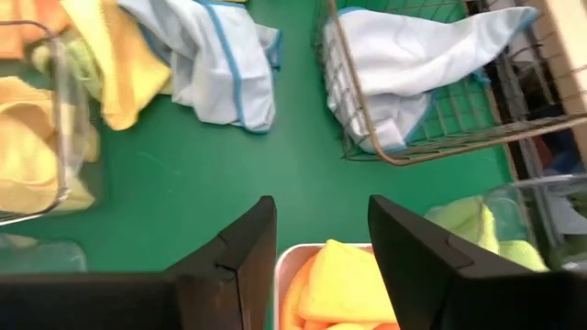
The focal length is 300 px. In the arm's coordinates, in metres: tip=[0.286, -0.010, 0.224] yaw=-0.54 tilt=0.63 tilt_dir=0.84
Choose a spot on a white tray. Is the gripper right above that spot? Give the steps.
White tray: pixel (286, 254)
Where the gripper would land: (273, 234)
Offset right in the image ≈ 0.006 m
Offset up in the image ≈ -0.020 m
Image right, in the arm's axes = (cos(yaw), sin(yaw)) = (cos(-0.54), sin(-0.54)) = (0.858, -0.514)
Image up, in the arm's axes = (-sin(yaw), cos(yaw)) = (0.514, 0.858)
Move = offset right × image right + offset up × image up = 0.006 × (0.858, -0.514) + (-0.020) × (0.514, 0.858) = (-0.005, -0.020) m
Goal = tip + move = (0.286, -0.010) + (-0.005, -0.020) = (0.281, -0.030) m
Distance to move = √((-0.005)² + (-0.020)²) = 0.021 m
Lined up (within 0.02 m)? 0.021 ≥ 0.02, so no
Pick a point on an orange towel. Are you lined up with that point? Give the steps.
Orange towel: pixel (335, 286)
Where the gripper would land: (273, 234)
Offset right in the image ≈ 0.044 m
Offset up in the image ≈ -0.045 m
Image right, in the arm's axes = (cos(yaw), sin(yaw)) = (cos(-0.54), sin(-0.54)) = (0.858, -0.514)
Image up, in the arm's axes = (-sin(yaw), cos(yaw)) = (0.514, 0.858)
Move = offset right × image right + offset up × image up = 0.044 × (0.858, -0.514) + (-0.045) × (0.514, 0.858) = (0.015, -0.061) m
Goal = tip + move = (0.286, -0.010) + (0.015, -0.061) = (0.301, -0.071) m
Distance to move = √(0.015² + (-0.061)²) = 0.063 m
Lined up (within 0.02 m)? 0.063 ≥ 0.02, so no
